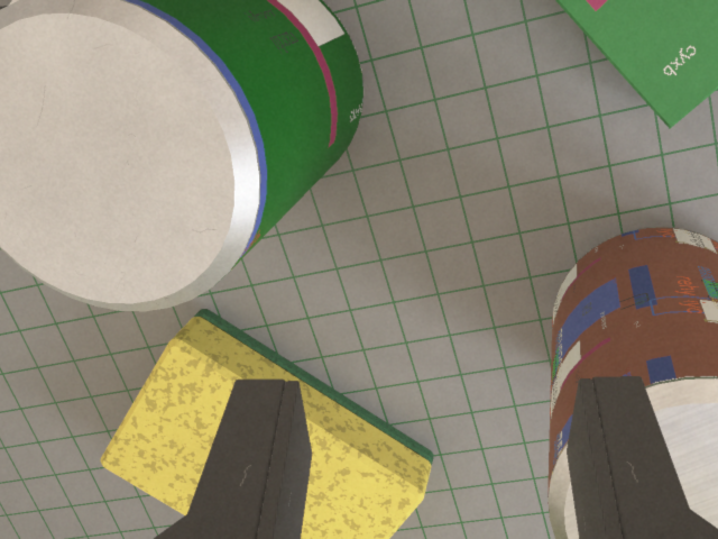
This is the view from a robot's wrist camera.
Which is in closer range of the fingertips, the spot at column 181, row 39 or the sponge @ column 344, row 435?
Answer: the spot at column 181, row 39
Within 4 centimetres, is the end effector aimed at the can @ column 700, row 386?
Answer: no
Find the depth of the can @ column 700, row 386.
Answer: 18.1 centimetres
